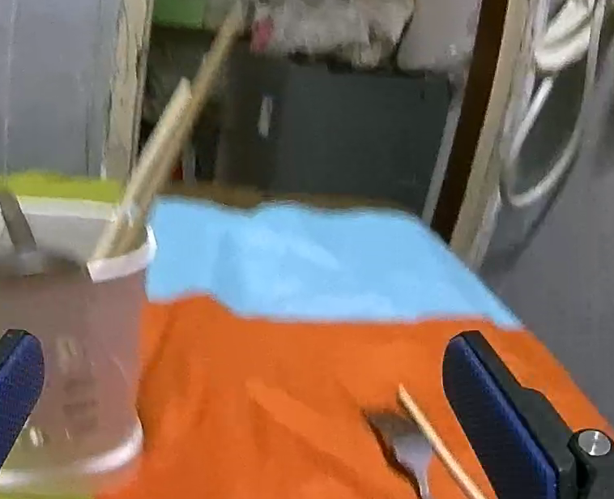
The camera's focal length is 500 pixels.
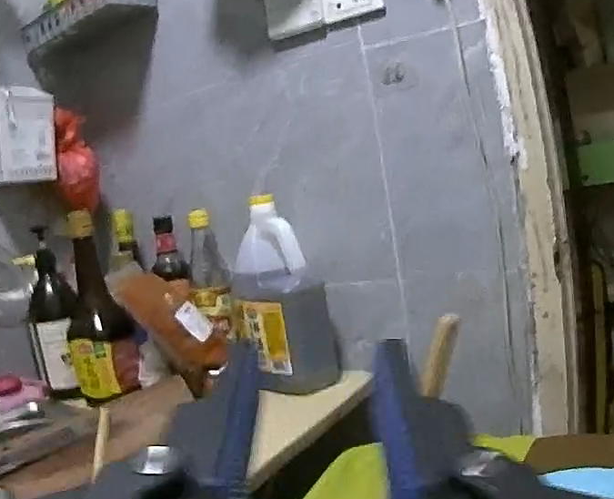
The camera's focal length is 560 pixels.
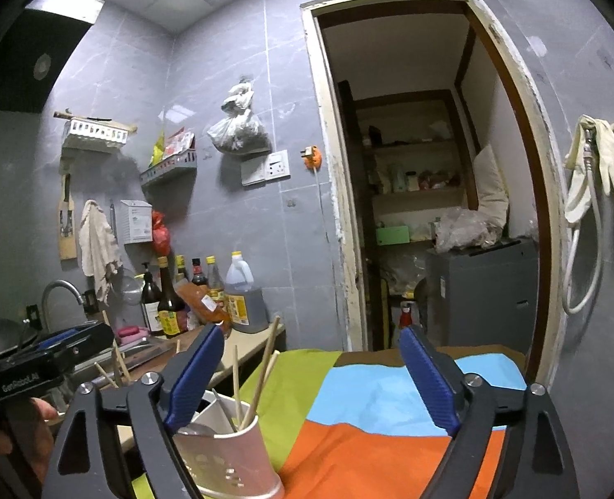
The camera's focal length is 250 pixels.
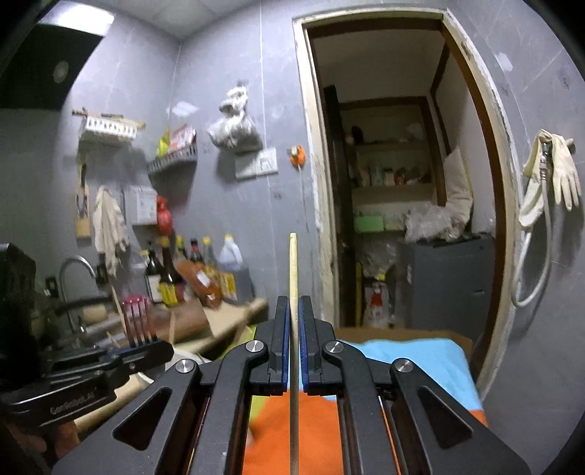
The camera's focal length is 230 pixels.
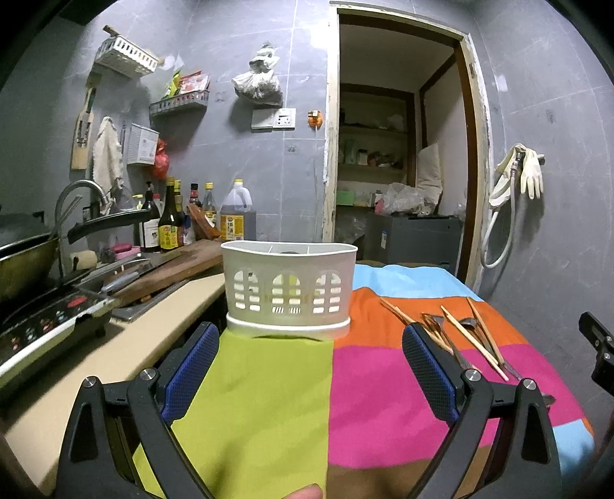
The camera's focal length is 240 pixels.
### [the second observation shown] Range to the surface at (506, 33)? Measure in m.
0.60 metres

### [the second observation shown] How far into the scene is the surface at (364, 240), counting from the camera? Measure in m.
0.73 metres

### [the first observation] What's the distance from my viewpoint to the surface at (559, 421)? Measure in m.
0.08 metres

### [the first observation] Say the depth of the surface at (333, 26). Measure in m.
1.21 metres

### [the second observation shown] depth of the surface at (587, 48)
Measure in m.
1.63 metres

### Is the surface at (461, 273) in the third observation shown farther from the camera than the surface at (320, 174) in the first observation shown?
no

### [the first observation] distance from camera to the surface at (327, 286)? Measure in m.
0.42 metres

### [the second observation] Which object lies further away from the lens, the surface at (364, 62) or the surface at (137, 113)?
the surface at (137, 113)

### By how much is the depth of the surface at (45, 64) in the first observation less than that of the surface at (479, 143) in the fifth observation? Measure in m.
0.16 metres

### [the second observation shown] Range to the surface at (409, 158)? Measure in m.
0.68 metres

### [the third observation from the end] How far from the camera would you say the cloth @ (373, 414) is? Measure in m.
0.30 metres

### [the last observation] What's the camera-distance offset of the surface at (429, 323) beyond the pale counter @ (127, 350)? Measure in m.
0.11 metres

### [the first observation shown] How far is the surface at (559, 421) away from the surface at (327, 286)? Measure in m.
0.34 metres

